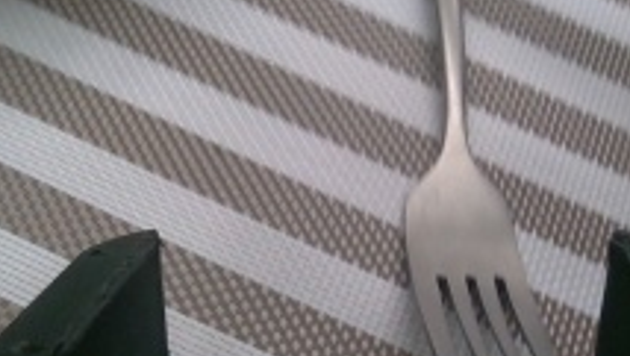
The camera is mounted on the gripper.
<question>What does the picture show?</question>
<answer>A metal fork lies on a brown-and-white striped woven surface, with dark gripper fingers at the lower edges.</answer>
<question>Looking at this photo, what's the depth of the striped placemat @ (x=1, y=178)? Answer in centimetres. Roughly is fine.</question>
<answer>13</answer>
<question>Along the viewing direction, how far away is the spot at (x=390, y=189)? Answer in centimetres. Roughly is fine.</question>
<answer>13</answer>
<question>The spot at (x=625, y=272) and the fork @ (x=469, y=248): which one is nearer to the camera?</question>
<answer>spot at (x=625, y=272)</answer>
<question>Camera-to-spot at (x=372, y=251) range? Answer in centimetres. Roughly is fine.</question>
<answer>13</answer>
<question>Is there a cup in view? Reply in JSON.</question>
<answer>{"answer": "no"}</answer>
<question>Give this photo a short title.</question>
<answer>Fork on striped fabric</answer>
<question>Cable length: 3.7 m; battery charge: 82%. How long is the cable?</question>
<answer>3.7 m</answer>
